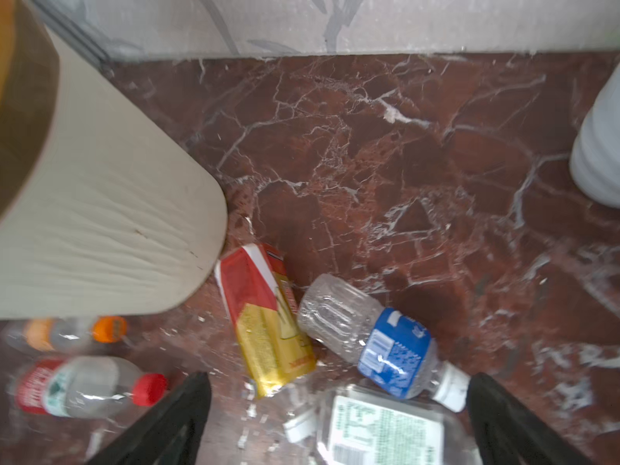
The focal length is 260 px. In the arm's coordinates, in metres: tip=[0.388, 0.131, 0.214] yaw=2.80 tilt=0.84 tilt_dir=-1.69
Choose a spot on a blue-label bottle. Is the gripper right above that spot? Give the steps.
Blue-label bottle: pixel (395, 352)
Where the gripper would land: (372, 354)
Gap right in the image ≈ 0.019 m
Gap up in the image ≈ 0.003 m
Image right, in the arm's axes = (cos(yaw), sin(yaw)) = (cos(2.80), sin(2.80)) = (-0.942, 0.335)
Image up, in the arm's axes = (-sin(yaw), cos(yaw)) = (-0.335, -0.942)
Move = gap right × image right + gap up × image up = 0.019 × (-0.942, 0.335) + 0.003 × (-0.335, -0.942) = (-0.019, 0.004) m
Target = tip + move = (0.388, 0.131) + (-0.019, 0.004) = (0.369, 0.135) m
Distance to move = √((-0.019)² + 0.004²) = 0.019 m
Lined up (within 0.02 m)? 0.019 < 0.02, so yes
